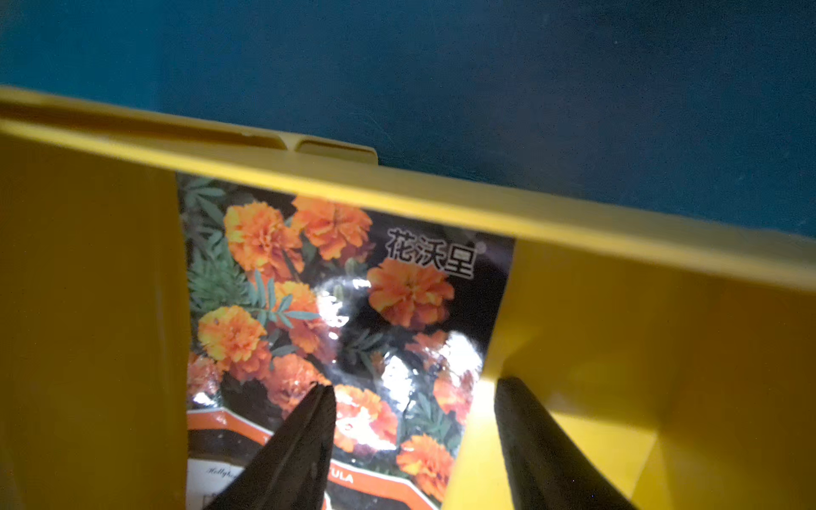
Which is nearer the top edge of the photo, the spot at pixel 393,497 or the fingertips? the fingertips
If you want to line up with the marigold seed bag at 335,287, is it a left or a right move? left
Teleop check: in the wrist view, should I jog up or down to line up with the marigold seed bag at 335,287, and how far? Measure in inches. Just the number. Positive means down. -1.1
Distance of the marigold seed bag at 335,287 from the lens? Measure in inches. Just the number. 4.1
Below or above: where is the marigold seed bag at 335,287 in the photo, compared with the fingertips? above
